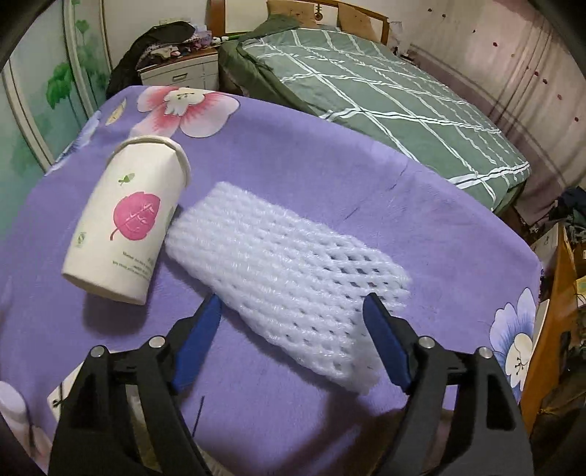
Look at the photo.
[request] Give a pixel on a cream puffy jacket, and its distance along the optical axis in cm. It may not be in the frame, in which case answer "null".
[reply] null
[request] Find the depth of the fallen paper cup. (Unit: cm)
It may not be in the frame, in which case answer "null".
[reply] 8.5
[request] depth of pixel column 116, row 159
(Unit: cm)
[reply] 9.8
